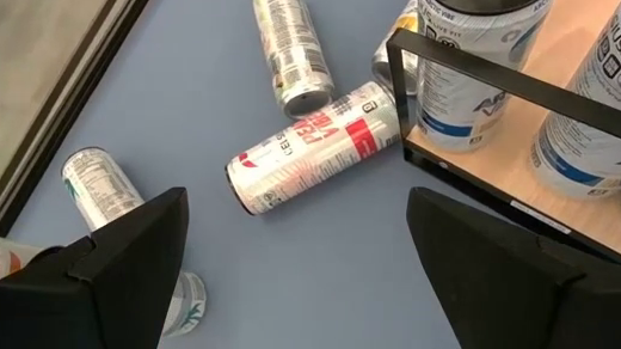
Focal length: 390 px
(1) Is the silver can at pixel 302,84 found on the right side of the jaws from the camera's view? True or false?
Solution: true
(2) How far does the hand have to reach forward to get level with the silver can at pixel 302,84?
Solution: approx. 25.3 cm
